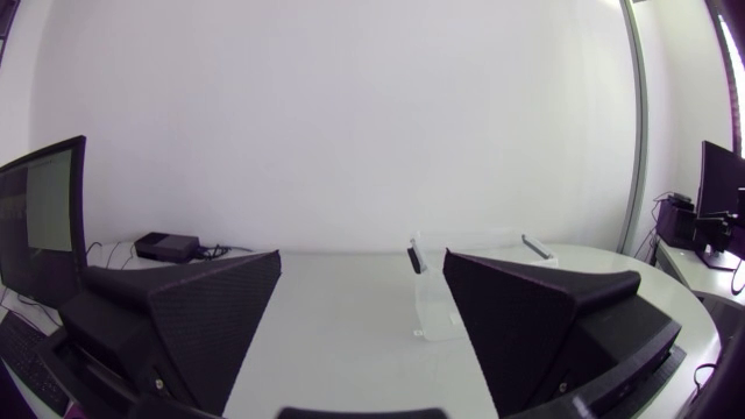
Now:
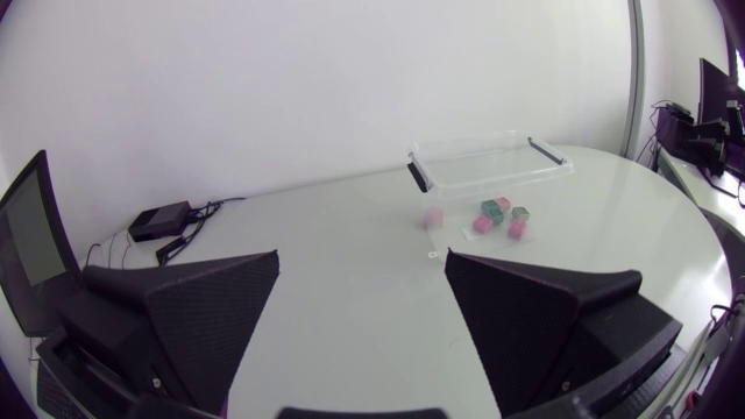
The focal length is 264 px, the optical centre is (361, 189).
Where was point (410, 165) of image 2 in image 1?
[409, 250]
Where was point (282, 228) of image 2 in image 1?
[282, 285]
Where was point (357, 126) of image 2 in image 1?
[369, 208]
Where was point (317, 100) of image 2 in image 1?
[337, 178]
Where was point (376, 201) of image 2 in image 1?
[374, 279]
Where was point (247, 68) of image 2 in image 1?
[281, 133]
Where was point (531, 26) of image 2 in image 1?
[541, 129]
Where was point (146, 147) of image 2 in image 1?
[171, 175]
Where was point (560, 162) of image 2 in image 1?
[547, 257]
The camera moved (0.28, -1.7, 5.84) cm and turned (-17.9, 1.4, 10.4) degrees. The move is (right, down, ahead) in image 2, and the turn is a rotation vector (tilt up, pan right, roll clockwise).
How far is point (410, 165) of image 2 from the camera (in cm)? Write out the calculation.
Same point in image 1: (409, 250)
Lens distortion: small
Without the rotation = (409, 250) rotated by (17.9, -1.4, -10.4) degrees = (404, 158)
Disparity in y = 158 − 165 = -7 px, too small to triangulate
Estimated depth ≈ 46.8 cm
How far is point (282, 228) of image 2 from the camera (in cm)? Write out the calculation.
Same point in image 1: (282, 285)
Lens distortion: too large to triangulate
Estimated depth ≈ 63.3 cm
